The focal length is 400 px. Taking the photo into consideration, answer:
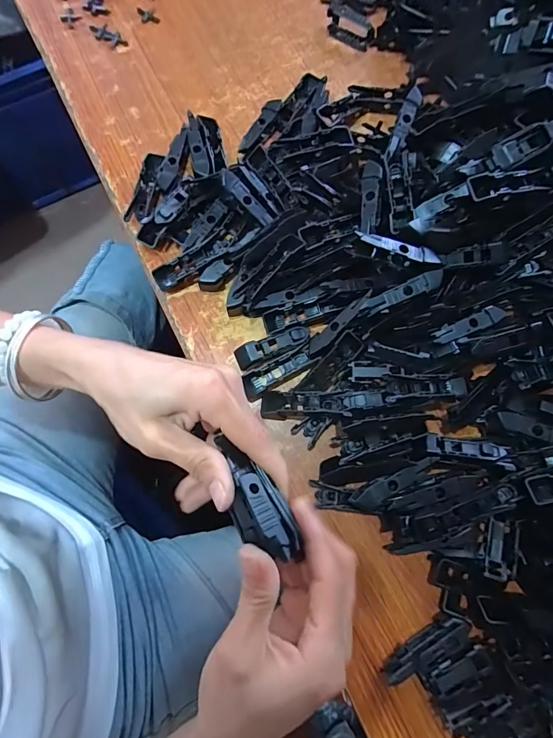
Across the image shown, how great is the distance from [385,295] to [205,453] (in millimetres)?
173

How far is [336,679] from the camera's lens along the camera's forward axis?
183mm

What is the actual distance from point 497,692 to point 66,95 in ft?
1.931

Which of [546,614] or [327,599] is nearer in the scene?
[327,599]

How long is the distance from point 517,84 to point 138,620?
0.549 meters

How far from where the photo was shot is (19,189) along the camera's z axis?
3.032ft

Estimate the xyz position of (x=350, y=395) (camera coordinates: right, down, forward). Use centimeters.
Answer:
(5.5, 2.0, 29.9)

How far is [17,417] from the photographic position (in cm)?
41.3

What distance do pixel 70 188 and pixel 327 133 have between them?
2.868 feet

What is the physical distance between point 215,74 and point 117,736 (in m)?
0.594

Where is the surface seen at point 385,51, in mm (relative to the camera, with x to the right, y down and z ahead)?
(107, -314, 397)

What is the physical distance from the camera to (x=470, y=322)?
0.999 feet

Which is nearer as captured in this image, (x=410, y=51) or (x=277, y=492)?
(x=277, y=492)

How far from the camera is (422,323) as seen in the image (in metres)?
0.309

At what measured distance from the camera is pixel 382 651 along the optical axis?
0.922ft

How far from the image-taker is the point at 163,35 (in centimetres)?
40.0

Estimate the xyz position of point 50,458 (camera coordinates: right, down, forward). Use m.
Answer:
(-0.229, 0.091, 0.407)

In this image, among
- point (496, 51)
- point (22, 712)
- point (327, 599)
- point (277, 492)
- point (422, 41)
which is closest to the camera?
point (327, 599)

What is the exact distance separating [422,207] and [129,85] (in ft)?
0.981

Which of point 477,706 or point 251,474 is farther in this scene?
point 477,706

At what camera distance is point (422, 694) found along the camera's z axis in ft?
0.906

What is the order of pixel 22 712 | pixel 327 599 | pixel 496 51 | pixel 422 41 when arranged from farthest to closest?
pixel 422 41 > pixel 496 51 > pixel 22 712 > pixel 327 599

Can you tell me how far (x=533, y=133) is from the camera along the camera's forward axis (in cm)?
28.0
